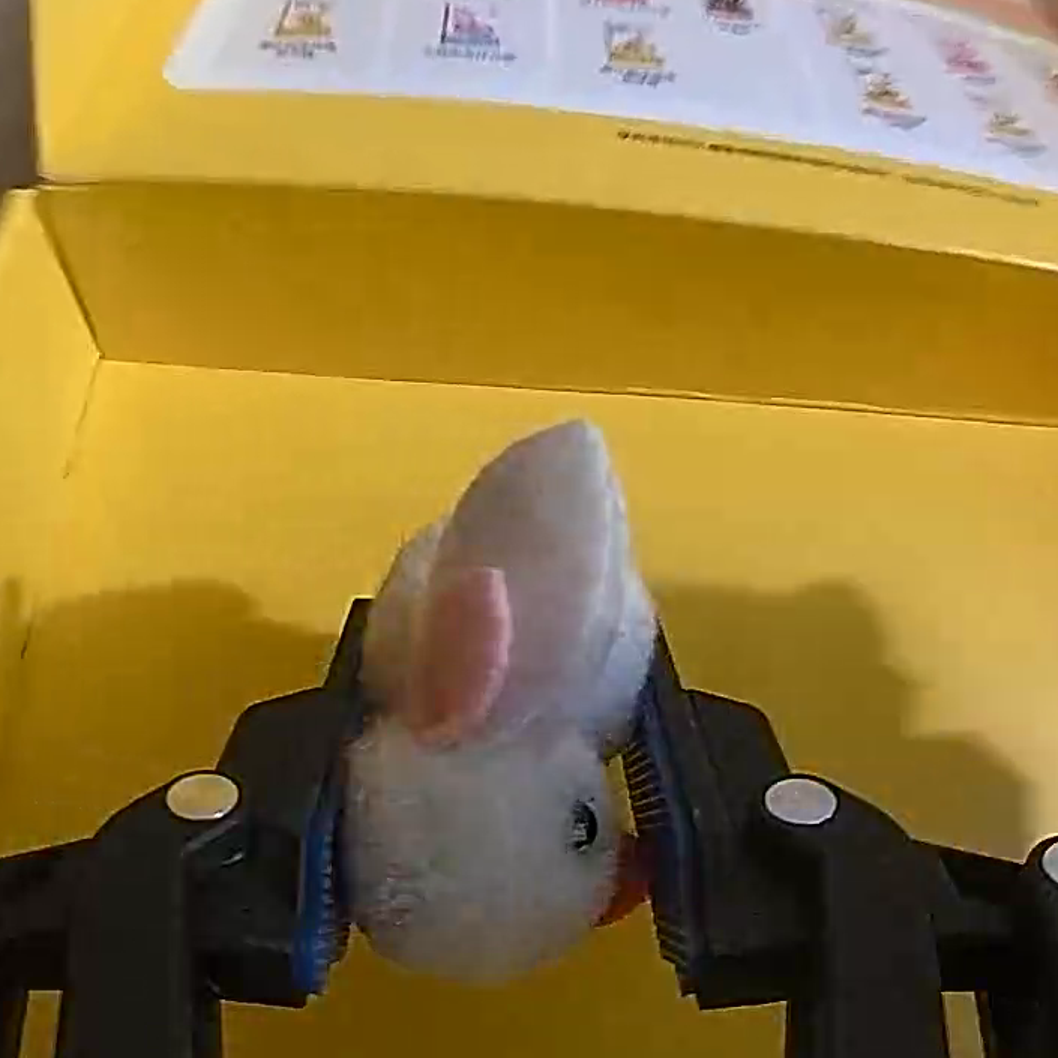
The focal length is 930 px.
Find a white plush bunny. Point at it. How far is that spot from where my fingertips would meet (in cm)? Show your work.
Where the fingertips would meet: at (486, 638), depth ≈ 13.1 cm
White plush bunny: at (507, 709), depth ≈ 7.9 cm
Ahead = object depth − fingertip depth = 7.9 − 13.1 = -5.2 cm
Right of the fingertips ≈ 0.2 cm
Down from the fingertips ≈ -0.7 cm
Straight-line distance = √(ahead² + right² + down²) = √((-5.2)² + 0.2² + (-0.7)²) = 5.3 cm
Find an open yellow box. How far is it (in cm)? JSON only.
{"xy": [245, 468], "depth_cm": 18.5}
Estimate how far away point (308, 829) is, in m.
0.074
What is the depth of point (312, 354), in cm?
19.3
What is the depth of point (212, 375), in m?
0.196
